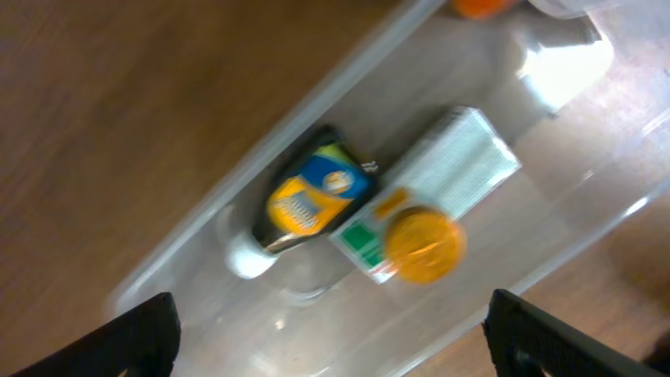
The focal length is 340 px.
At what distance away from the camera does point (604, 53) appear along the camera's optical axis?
0.226m

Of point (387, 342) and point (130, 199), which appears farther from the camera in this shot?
point (387, 342)

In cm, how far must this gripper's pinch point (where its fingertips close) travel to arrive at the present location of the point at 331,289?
18.7

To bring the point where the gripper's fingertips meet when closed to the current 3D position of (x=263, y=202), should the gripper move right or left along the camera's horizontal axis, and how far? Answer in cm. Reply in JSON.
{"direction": "left", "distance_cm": 4.5}

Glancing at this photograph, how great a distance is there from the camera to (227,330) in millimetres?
286

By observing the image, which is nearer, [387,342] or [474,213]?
[474,213]

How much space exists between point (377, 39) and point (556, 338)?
19.7cm

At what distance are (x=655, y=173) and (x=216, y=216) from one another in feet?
1.091

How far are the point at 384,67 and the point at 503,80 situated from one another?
0.267ft

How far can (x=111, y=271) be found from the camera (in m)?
0.268

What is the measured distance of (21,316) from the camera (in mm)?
278

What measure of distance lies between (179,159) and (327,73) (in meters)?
0.119

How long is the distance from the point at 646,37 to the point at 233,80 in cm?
27.4

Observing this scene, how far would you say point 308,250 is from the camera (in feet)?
0.867

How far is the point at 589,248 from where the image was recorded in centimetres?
27.3

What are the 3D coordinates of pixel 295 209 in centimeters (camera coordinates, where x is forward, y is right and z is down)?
(20.9, -2.5, 1.2)

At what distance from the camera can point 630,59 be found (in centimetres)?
22.8

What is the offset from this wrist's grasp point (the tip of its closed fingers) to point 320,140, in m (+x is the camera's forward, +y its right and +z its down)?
(0.109, -0.008, -0.063)

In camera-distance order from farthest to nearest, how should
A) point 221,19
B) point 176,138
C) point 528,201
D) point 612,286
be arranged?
point 612,286
point 528,201
point 176,138
point 221,19

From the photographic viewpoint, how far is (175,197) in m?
0.249

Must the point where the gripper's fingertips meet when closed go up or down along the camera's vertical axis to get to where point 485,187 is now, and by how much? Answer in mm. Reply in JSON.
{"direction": "up", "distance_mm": 35}

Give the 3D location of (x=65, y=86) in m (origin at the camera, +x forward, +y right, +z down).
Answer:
(0.225, -0.181, -0.069)

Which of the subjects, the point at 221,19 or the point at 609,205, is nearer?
the point at 221,19

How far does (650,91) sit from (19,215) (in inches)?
18.34

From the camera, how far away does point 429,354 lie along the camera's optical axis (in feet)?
0.988

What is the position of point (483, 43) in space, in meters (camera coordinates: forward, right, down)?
(0.221, 0.096, -0.096)

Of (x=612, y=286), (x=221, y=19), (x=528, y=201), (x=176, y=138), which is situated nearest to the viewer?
(x=221, y=19)
